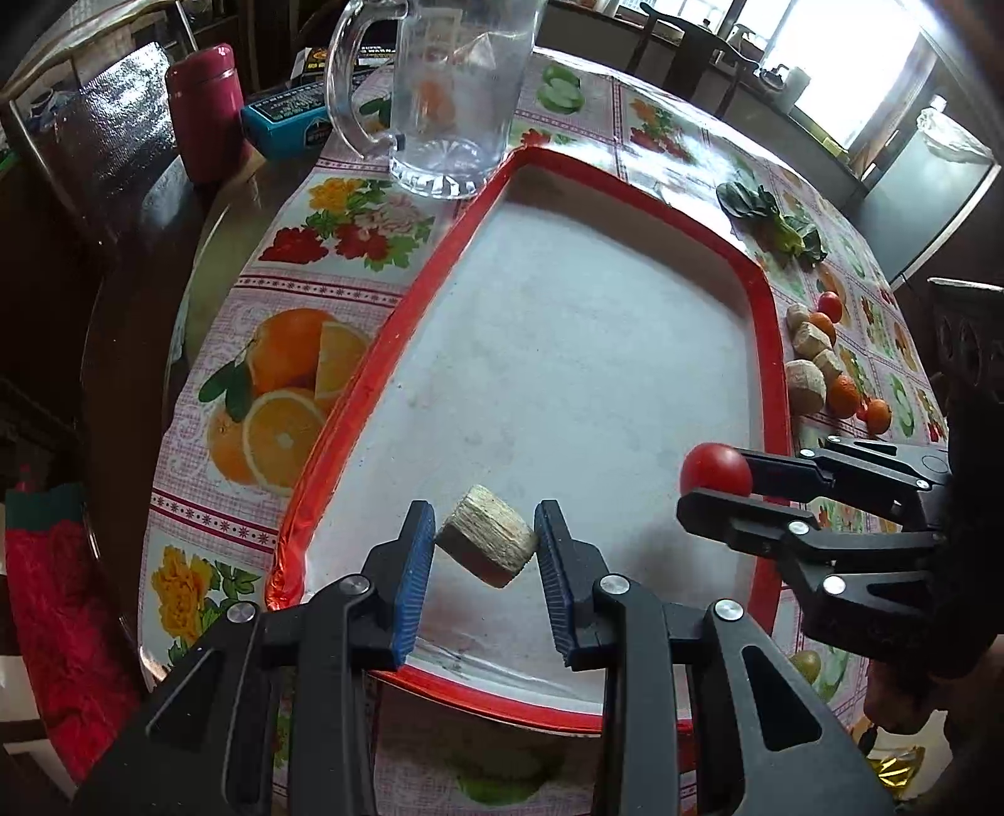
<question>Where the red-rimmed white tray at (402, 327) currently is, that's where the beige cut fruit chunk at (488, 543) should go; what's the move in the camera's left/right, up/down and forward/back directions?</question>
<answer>Left by 34 millimeters, up by 72 millimeters, forward by 47 millimeters.</answer>
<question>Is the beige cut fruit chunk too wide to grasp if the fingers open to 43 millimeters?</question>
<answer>Nope.</answer>
